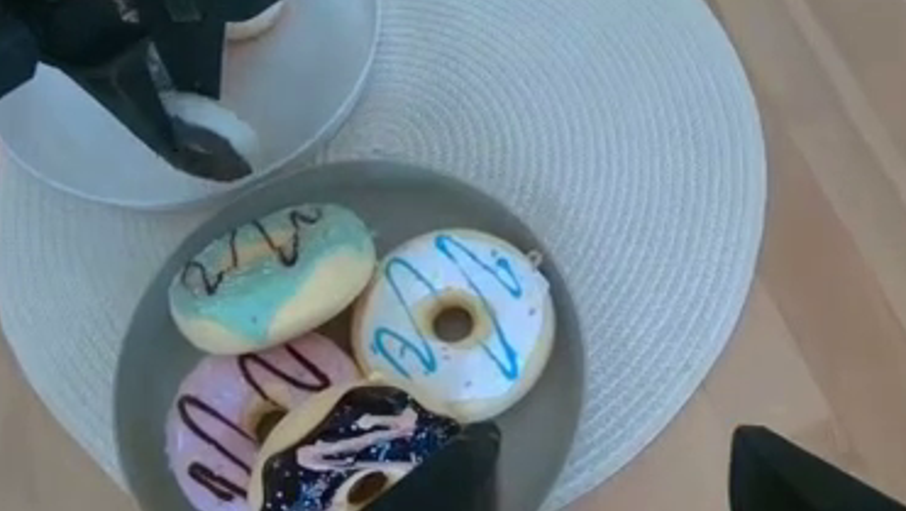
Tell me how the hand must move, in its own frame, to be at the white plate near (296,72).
137 mm to the left; 44 mm up; 324 mm forward
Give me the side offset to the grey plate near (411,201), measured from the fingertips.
74 mm to the left
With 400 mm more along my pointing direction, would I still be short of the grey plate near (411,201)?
No
